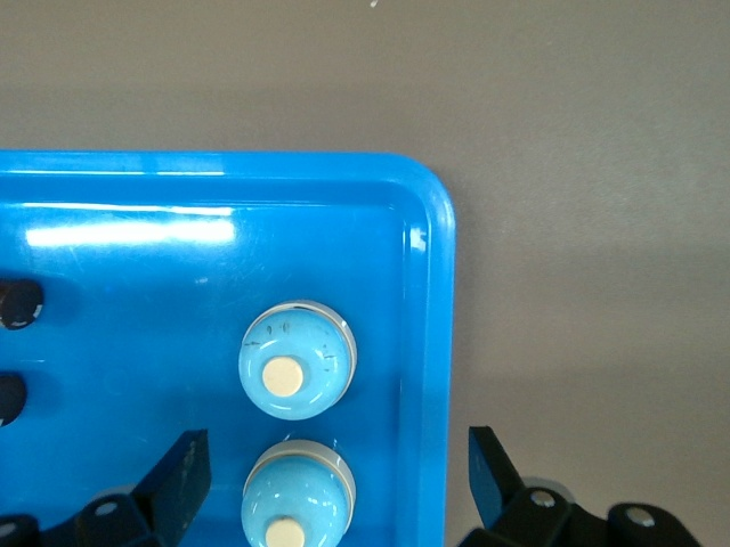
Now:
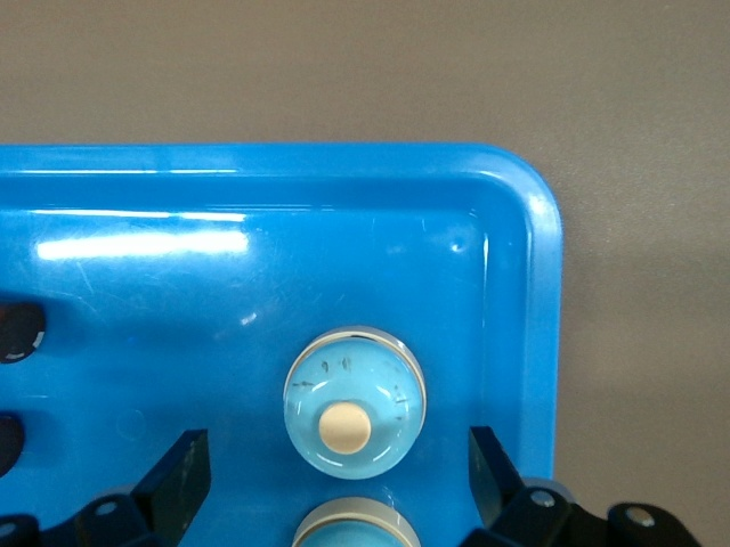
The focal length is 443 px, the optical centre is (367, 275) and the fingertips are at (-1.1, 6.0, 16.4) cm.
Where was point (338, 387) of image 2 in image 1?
[279, 346]
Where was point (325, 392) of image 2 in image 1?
[269, 350]
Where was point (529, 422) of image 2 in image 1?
[430, 379]
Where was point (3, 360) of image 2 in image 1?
[9, 327]
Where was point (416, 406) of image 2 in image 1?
[343, 362]
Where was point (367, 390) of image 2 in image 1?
[302, 348]
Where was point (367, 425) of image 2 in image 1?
[300, 375]
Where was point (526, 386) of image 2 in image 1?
[427, 347]
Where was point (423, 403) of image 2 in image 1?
[353, 362]
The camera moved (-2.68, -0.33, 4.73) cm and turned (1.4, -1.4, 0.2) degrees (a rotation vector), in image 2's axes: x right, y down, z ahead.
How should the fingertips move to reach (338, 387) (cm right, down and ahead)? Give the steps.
In image 1: (279, 346)
Lens distortion: small
Corrected for the turn = (279, 346) rotated by (-1.4, 1.4, -0.2) degrees = (290, 357)
Shift in x = 290 − 338 = -48 px
Pixels from centre = 290 − 367 = -77 px
Depth = (focal length × move right − pixels from centre × move ahead) ÷ shift = (443 × (-2.68) − (-77) × 4.73) ÷ (-48) = (-1187.24 − (-364.21)) ÷ (-48) = -823.03 ÷ (-48) = 17.1 cm
Right of the camera = (x − centre x) × depth ÷ focal length = (338 − 367) × 17.1 ÷ 443 = -1.1 cm
Down from the camera = (y − centre y) × depth ÷ focal length = (387 − 275) × 17.1 ÷ 443 = 4.3 cm
From the fingertips = (right, down, depth) − fingertips = (-1.1, 4.3, 17.1) − (-1.1, 6.0, 16.4) = (0.0, -1.7, 0.7) cm
Between the fingers? maybe
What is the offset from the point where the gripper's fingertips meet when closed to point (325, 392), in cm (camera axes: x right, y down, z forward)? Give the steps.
In image 1: (269, 350)
Lens distortion: small
Corrected for the turn = (269, 350) rotated by (-1.4, 1.4, -0.2) degrees = (280, 361)
Shift in x = 280 − 325 = -45 px
Pixels from centre = 280 − 367 = -87 px
Depth = (focal length × move right − pixels from centre × move ahead) ÷ shift = (443 × (-2.68) − (-87) × 4.73) ÷ (-45) = (-1187.24 − (-411.51)) ÷ (-45) = -775.73 ÷ (-45) = 17.2 cm
Right of the camera = (x − centre x) × depth ÷ focal length = (325 − 367) × 17.2 ÷ 443 = -1.6 cm
Down from the camera = (y − centre y) × depth ÷ focal length = (392 − 275) × 17.2 ÷ 443 = 4.5 cm
From the fingertips = (right, down, depth) − fingertips = (-1.6, 4.5, 17.2) − (-1.1, 6.0, 16.4) = (-0.5, -1.5, 0.8) cm
Between the fingers? maybe
